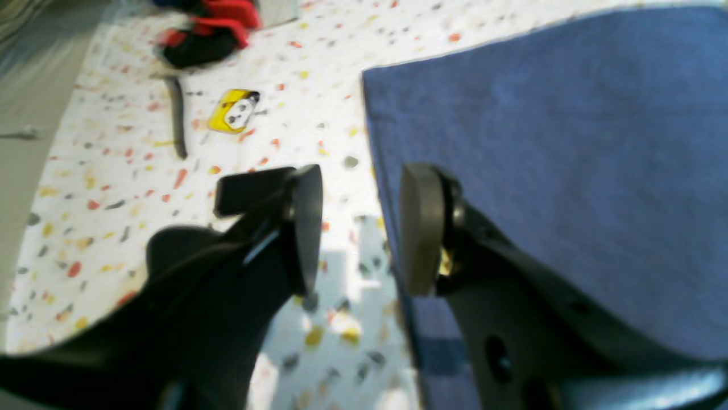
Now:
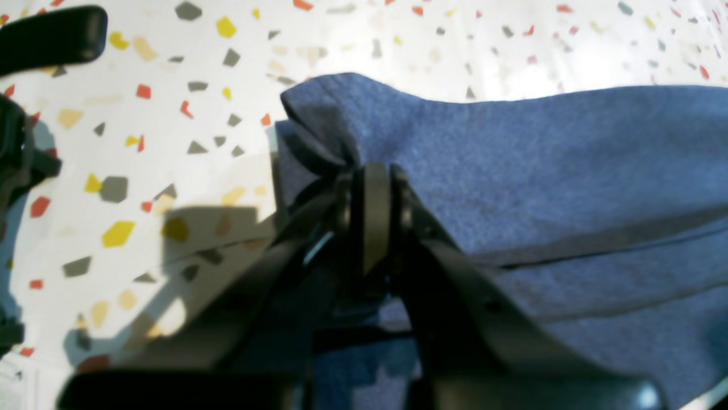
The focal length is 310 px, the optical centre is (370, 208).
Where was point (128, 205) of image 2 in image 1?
[319, 313]
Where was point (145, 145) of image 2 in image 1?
[328, 268]
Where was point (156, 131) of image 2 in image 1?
[335, 256]
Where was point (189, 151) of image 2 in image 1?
[357, 272]
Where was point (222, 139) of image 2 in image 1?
[380, 261]
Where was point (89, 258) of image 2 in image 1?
[297, 354]
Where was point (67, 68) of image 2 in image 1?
hidden
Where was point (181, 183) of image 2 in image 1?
[353, 297]
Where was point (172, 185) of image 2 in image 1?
[347, 299]
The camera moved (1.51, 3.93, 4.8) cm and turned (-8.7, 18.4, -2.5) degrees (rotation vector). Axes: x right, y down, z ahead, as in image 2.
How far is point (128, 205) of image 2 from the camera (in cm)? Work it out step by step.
In image 1: (319, 313)
Lens distortion: small
With the camera's turn undone = (319, 313) rotated by (8.7, -18.4, 2.5) degrees = (207, 266)
Disparity in x = 207 - 128 = 79 px
Pixels from centre = 207 - 370 = -163 px
Depth = (focal length * move right - pixels from centre * move ahead) / disparity = (310 * 1.51 - (-163) * 4.8) / 79 = (468.1 - (-782.4)) / 79 = 1250.5 / 79 = 15.8 cm
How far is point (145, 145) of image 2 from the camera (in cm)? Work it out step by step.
In image 1: (328, 268)
Lens distortion: small
With the camera's turn undone = (328, 268) rotated by (8.7, -18.4, 2.5) degrees = (218, 219)
Disparity in y = 219 - 145 = 74 px
Pixels from centre = 219 - 208 = 11 px
Depth = (focal length * move down - pixels from centre * move ahead) / disparity = (310 * 3.93 - 11 * 4.8) / 74 = (1218.3 - 52.8) / 74 = 1165.5 / 74 = 15.8 cm
